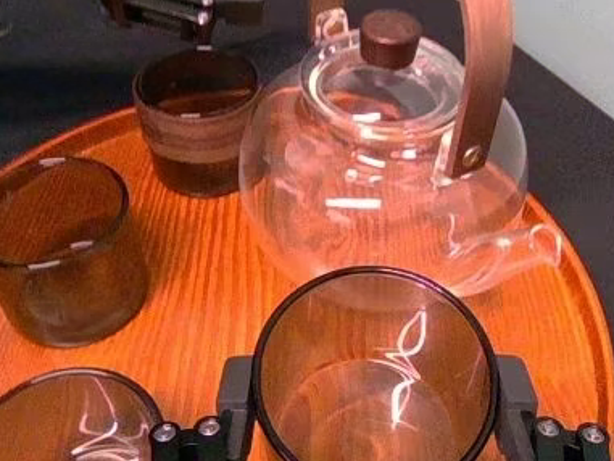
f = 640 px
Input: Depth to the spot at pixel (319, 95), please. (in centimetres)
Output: 28.0
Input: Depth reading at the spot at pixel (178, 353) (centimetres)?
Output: 29.7
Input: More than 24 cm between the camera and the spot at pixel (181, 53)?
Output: Yes
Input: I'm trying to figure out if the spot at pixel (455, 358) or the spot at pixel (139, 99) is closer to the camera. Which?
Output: spot at pixel (455, 358)
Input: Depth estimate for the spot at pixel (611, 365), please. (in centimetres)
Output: 27.4
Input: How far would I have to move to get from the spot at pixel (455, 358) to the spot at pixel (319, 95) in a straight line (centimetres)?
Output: 13.8
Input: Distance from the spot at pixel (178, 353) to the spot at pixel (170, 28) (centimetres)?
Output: 15.5
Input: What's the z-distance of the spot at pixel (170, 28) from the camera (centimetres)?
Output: 30.8
